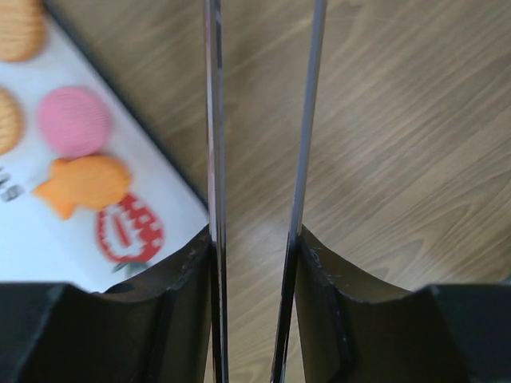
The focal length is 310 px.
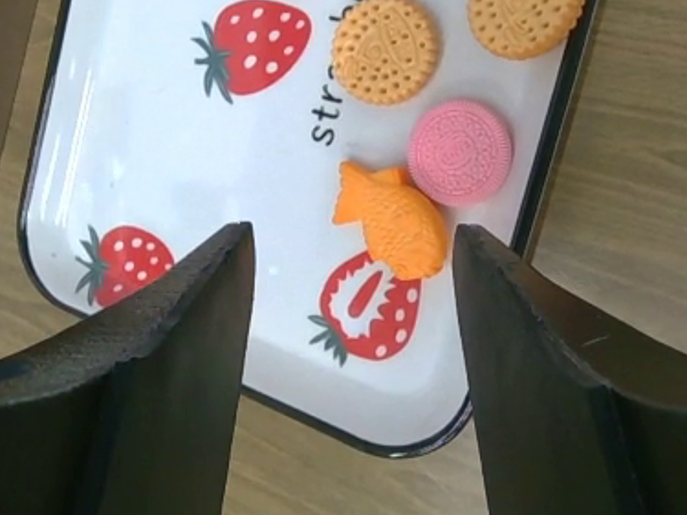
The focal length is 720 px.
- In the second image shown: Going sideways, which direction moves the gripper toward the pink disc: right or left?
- right
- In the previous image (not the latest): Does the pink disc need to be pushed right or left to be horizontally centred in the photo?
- right
